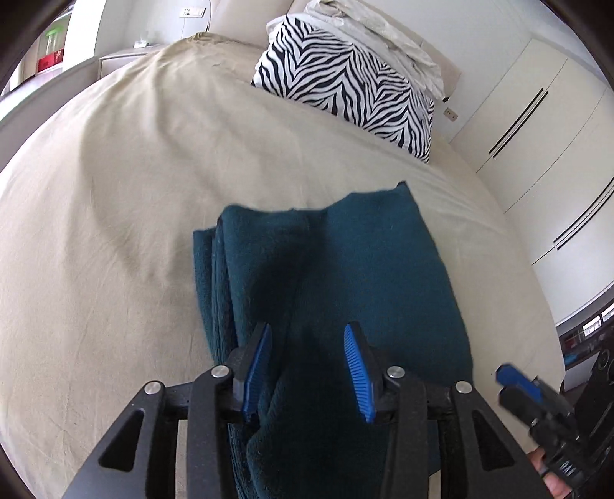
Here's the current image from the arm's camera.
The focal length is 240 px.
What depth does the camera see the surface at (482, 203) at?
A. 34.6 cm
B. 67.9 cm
B
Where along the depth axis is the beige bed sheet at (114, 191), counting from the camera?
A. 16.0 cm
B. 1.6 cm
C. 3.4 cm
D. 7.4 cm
A
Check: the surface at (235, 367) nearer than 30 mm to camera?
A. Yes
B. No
B
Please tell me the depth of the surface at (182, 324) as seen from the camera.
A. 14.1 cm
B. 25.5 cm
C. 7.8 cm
A
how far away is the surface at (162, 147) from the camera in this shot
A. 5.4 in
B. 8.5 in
B
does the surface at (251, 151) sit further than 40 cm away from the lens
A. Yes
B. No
B
